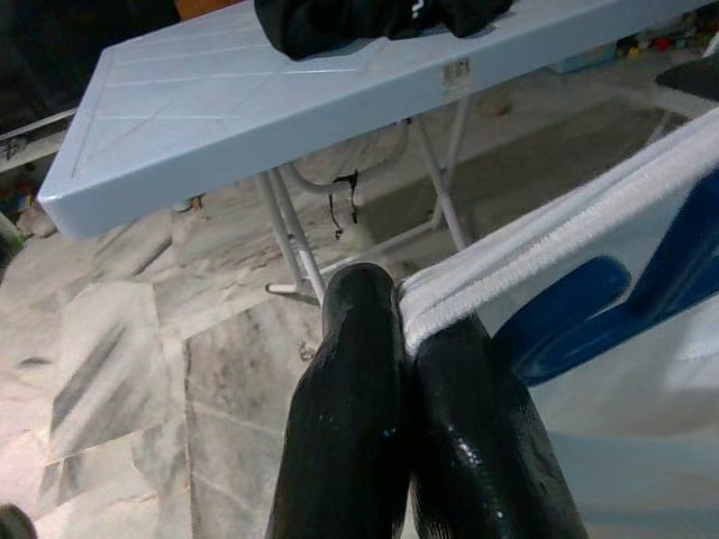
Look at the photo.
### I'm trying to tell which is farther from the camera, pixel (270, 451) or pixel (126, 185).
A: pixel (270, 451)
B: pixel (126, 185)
A

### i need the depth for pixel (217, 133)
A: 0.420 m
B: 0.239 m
A

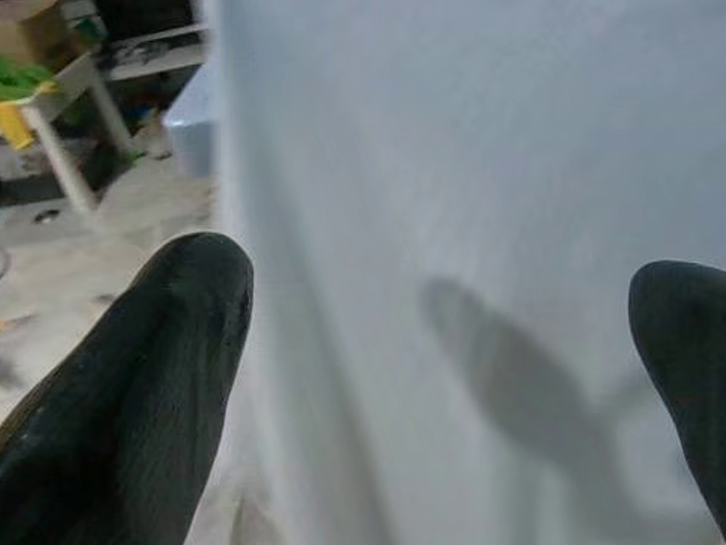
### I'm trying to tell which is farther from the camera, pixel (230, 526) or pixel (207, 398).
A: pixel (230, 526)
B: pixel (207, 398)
A

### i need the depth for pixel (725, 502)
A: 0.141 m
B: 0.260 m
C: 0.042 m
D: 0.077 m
D

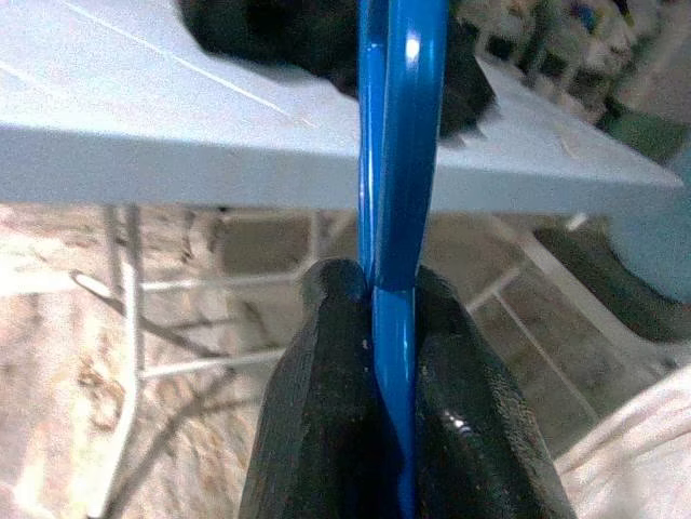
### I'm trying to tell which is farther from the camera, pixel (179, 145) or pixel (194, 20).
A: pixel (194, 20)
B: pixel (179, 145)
A

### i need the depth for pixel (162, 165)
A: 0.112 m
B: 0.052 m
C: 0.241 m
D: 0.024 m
C

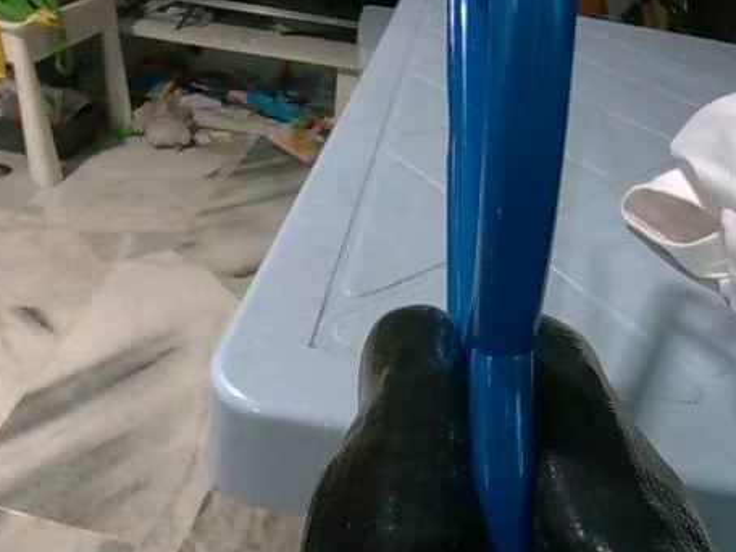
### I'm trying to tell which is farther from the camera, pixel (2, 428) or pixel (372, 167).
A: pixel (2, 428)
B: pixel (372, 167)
A

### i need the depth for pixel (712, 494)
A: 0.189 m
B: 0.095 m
A

